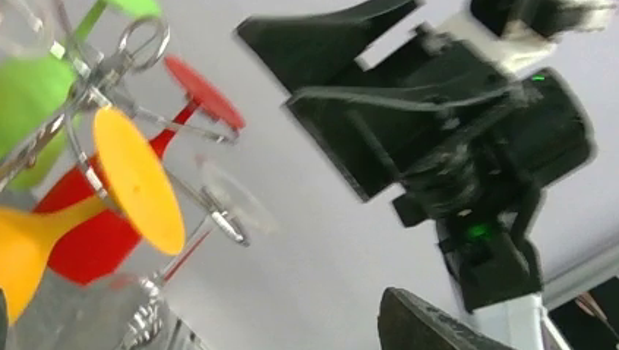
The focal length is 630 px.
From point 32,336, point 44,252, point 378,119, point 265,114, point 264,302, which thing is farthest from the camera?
point 264,302

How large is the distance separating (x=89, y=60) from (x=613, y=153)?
2.201 feet

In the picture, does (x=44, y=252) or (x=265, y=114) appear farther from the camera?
(x=265, y=114)

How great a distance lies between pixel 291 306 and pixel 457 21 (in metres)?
0.56

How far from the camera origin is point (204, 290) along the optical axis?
0.88 meters

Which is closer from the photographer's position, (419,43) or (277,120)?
(419,43)

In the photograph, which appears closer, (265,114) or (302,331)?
(265,114)

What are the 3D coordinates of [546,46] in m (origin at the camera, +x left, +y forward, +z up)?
(-0.134, 0.401, 0.074)

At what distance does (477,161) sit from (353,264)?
44.7cm

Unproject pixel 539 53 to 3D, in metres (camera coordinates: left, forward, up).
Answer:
(-0.132, 0.404, 0.070)

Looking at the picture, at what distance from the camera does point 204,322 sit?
35.38 inches

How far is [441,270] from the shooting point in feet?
2.86

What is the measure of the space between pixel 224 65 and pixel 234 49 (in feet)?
0.07

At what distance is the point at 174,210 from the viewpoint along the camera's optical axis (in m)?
0.31

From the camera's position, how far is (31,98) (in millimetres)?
428

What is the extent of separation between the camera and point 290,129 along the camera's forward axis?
0.80 m

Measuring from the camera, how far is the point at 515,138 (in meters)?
0.43

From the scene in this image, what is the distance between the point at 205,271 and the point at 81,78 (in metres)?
0.56

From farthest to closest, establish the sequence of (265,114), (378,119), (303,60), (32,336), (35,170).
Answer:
(265,114) > (32,336) > (35,170) > (303,60) > (378,119)

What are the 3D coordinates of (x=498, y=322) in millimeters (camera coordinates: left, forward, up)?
(-139, 496, -112)

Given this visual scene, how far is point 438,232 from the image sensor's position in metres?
0.48

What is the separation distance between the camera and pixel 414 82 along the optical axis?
15.06 inches

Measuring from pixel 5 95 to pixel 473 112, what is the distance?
312 millimetres
